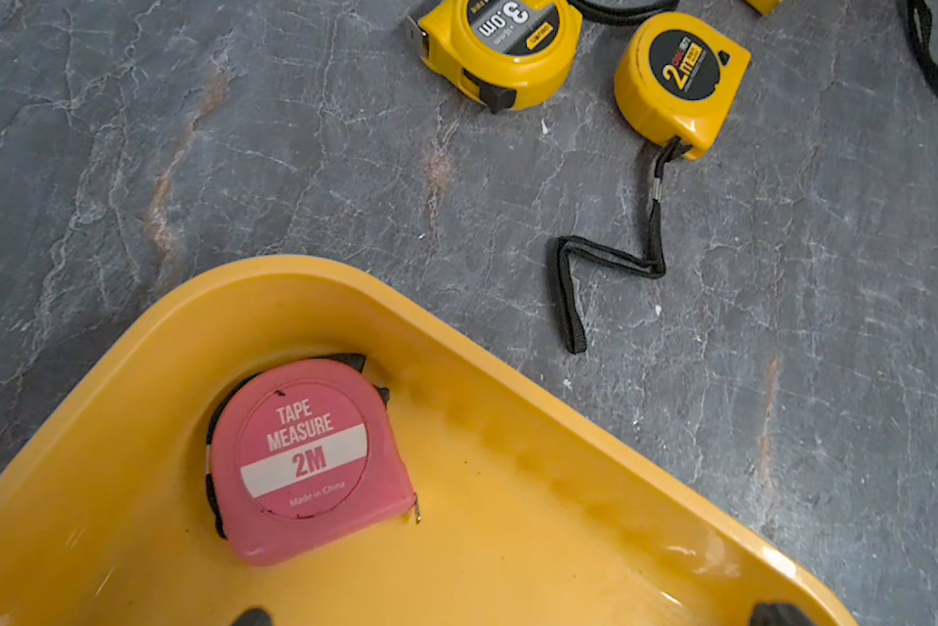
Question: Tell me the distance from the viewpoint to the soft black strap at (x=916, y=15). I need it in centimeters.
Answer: It's roughly 36.1 cm from the lens.

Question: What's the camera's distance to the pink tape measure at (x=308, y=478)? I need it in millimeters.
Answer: The depth is 206 mm.

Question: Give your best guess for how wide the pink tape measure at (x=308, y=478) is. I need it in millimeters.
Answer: That'd be about 60 mm.

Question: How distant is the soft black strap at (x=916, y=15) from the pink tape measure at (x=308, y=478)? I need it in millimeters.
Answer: Roughly 394 mm.

